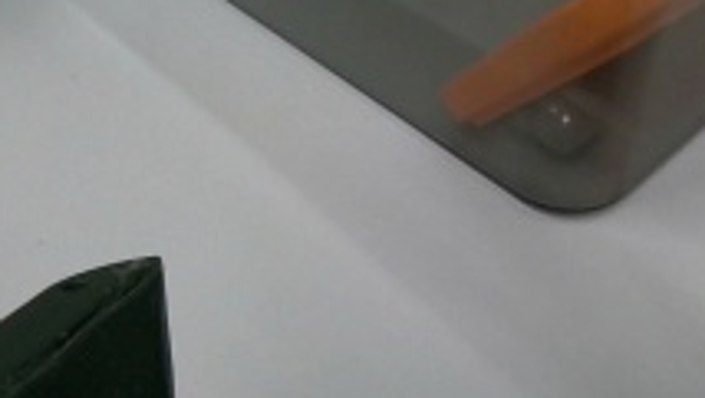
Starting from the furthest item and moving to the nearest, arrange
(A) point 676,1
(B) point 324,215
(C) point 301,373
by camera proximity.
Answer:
(B) point 324,215 > (C) point 301,373 > (A) point 676,1

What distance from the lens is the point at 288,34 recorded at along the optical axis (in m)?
0.26

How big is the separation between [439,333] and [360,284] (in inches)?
0.99

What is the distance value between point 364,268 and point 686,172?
9.6 cm

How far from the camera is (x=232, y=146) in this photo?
0.23 meters

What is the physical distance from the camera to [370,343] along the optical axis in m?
0.17

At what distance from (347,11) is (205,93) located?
0.06 m

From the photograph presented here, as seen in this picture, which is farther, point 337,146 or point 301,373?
point 337,146

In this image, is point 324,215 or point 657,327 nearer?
point 657,327

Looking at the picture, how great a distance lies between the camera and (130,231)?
208 mm

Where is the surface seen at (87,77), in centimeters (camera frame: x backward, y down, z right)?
(-25.9, -4.1, -8.9)

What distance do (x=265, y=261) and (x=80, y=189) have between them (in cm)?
6.6

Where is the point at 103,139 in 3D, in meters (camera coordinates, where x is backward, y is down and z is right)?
(-0.236, -0.018, -0.076)

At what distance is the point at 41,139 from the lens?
0.24m

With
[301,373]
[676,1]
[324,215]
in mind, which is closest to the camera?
[676,1]

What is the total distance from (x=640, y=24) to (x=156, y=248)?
13.6 centimetres

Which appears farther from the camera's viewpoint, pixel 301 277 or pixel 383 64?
pixel 383 64

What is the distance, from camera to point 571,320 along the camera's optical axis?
0.17m

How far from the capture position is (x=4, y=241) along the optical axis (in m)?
0.21

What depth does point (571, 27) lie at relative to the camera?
15.3cm

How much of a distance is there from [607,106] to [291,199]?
0.09m

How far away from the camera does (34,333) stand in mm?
72

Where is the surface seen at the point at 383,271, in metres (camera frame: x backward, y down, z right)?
(-0.187, 0.019, 0.009)
